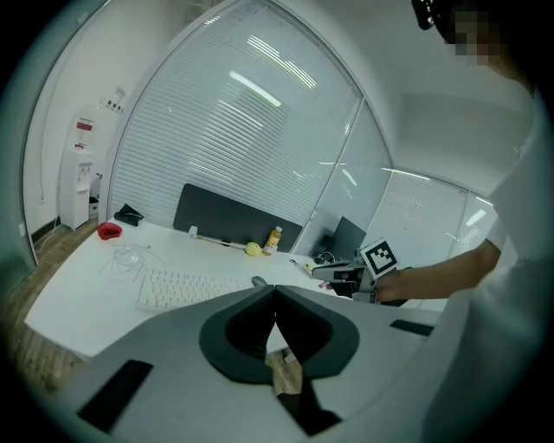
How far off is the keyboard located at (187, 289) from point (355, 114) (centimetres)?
about 145.4 cm
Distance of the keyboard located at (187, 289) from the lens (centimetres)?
about 30.0 cm
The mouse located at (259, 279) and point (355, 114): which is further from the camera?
point (355, 114)
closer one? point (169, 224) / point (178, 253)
point (178, 253)
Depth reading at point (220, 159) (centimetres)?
about 52.7 cm
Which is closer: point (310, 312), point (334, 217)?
point (310, 312)
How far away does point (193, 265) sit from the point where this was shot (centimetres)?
about 40.6 cm
